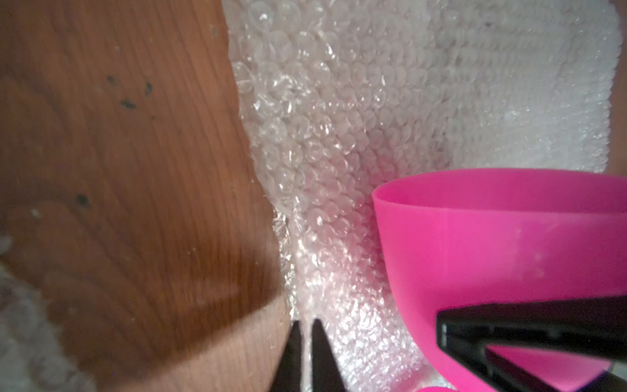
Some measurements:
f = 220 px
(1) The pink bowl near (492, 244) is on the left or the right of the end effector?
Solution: That's right.
